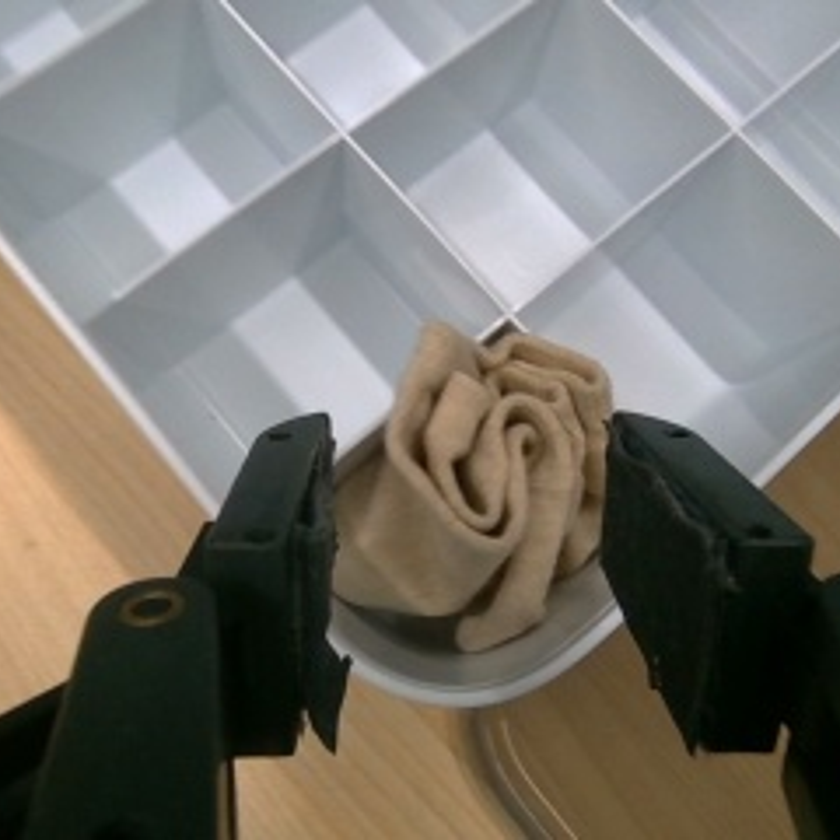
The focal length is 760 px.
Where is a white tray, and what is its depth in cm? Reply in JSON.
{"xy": [708, 187], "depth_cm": 21.3}
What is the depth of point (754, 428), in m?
0.228
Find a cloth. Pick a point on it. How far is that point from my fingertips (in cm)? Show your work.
Where the fingertips would meet: at (464, 464), depth ≈ 11.2 cm
Cloth: at (470, 509), depth ≈ 15.5 cm
Forward = object depth - fingertip depth = 15.5 - 11.2 = 4.3 cm
Right of the fingertips ≈ 0.5 cm
Down from the fingertips ≈ 1.2 cm
Distance = sqrt(forward^2 + right^2 + down^2) = sqrt(4.3^2 + 0.5^2 + 1.2^2) = 4.5 cm
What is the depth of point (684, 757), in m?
0.216
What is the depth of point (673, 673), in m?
0.079
